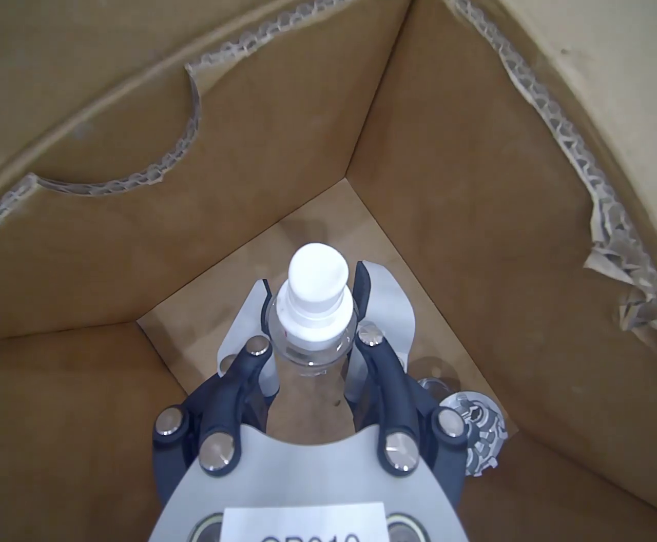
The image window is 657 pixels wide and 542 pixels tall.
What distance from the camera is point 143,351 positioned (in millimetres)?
186

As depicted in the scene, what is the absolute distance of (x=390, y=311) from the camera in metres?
0.091

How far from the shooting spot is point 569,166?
0.251ft

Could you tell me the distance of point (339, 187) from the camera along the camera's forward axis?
22.3 centimetres

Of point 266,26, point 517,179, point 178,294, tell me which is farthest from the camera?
point 178,294

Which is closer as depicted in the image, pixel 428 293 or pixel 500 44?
pixel 500 44

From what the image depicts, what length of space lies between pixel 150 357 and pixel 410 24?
25.6cm

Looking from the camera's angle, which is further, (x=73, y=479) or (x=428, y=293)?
(x=428, y=293)

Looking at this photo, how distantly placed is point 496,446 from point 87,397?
0.839 ft

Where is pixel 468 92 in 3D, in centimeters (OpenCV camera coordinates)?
(5.6, -6.8, 8.9)

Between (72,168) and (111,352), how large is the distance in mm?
142

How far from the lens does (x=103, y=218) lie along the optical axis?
0.089m

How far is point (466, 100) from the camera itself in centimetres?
9.2

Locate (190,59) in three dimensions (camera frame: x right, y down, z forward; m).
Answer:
(-0.036, -0.058, 0.064)

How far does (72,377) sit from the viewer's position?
0.126 meters

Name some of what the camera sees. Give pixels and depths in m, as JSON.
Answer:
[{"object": "box floor", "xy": [328, 215], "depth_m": 0.220}, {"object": "white pump cap", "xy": [313, 308], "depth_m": 0.072}]

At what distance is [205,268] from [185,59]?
0.158m

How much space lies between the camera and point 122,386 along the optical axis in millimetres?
152
